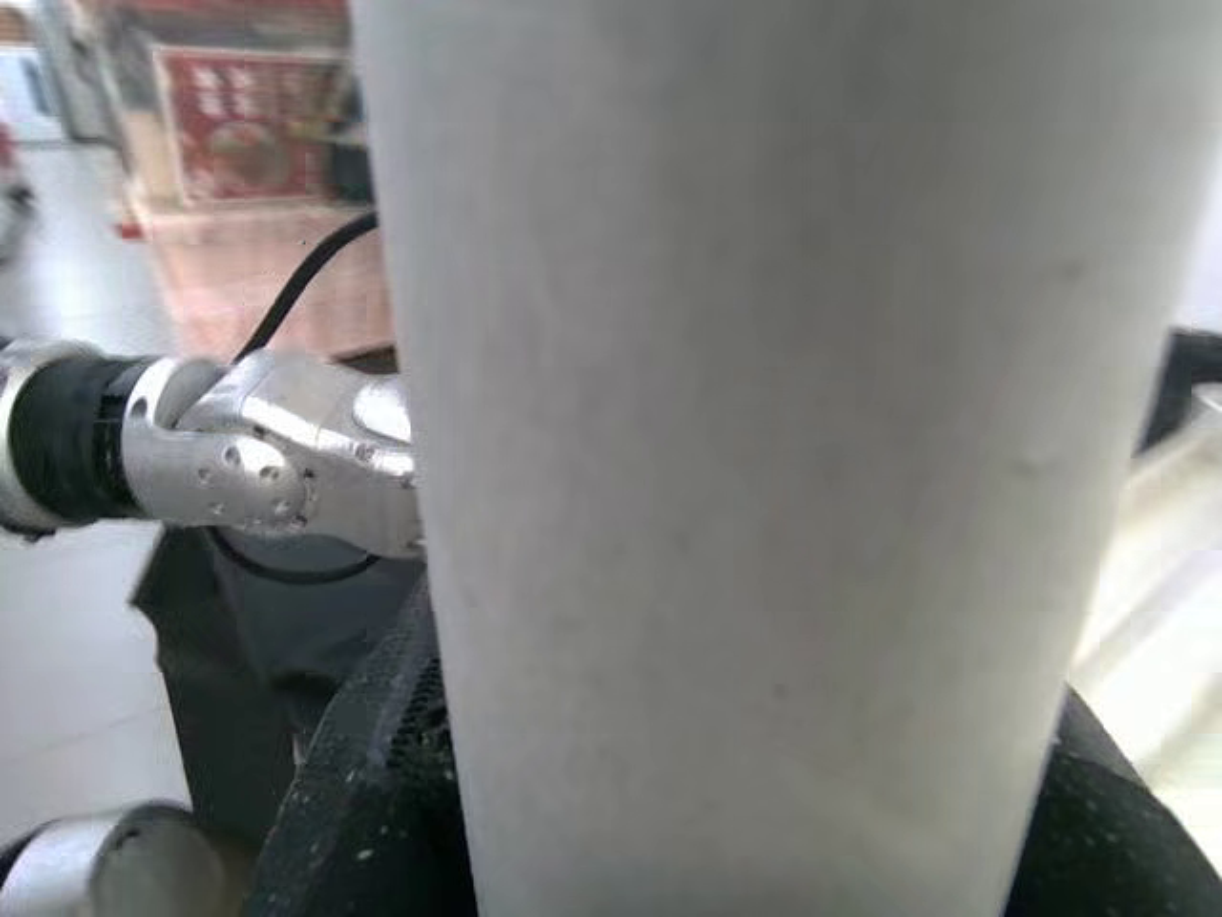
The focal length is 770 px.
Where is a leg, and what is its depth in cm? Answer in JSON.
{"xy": [764, 440], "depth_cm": 4.5}
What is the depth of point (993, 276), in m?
0.042
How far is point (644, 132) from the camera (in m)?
0.040
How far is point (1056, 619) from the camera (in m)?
0.055
